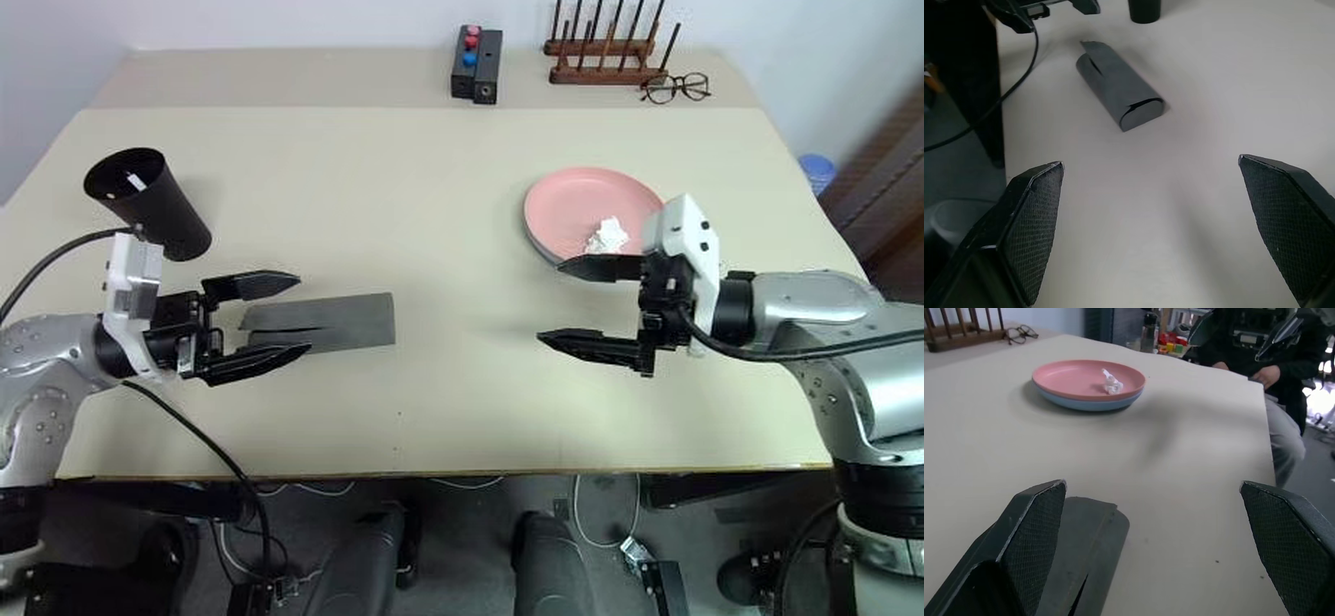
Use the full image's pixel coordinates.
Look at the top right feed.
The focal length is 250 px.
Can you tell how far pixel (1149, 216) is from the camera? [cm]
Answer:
23.3 centimeters
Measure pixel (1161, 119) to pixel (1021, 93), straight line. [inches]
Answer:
8.7 inches
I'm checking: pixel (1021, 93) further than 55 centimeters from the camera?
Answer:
no
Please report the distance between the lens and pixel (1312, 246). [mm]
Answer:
62 millimeters
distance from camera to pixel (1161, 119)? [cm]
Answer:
31.5 centimeters
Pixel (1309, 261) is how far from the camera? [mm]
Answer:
63 millimeters
